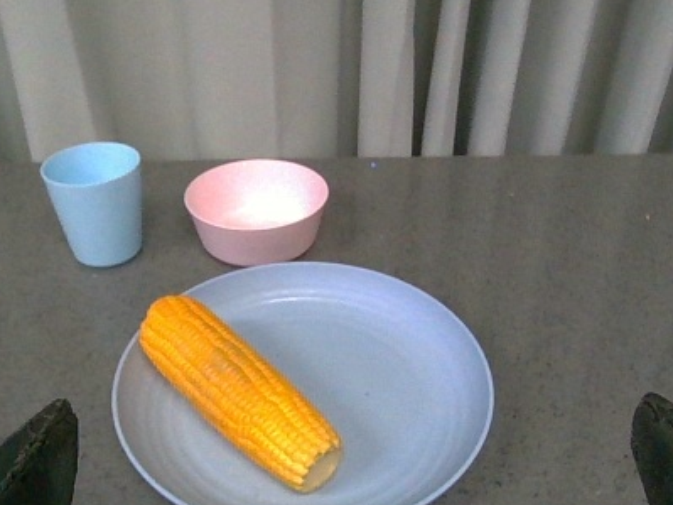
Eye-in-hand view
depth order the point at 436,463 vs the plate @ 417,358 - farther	The plate @ 417,358.
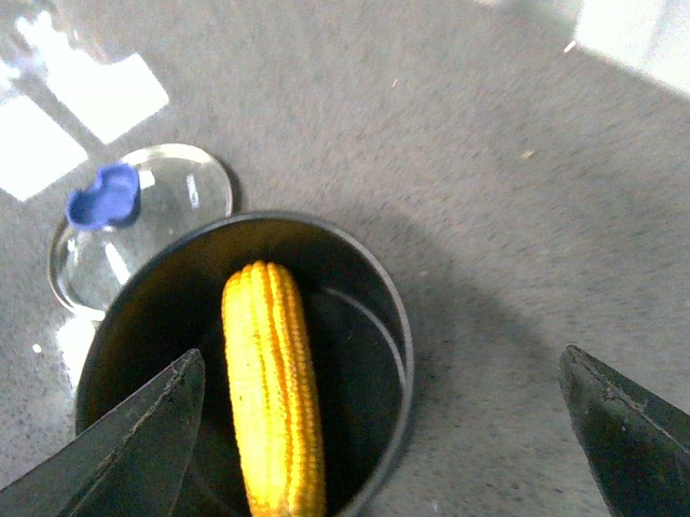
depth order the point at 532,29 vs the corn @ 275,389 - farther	The point at 532,29.
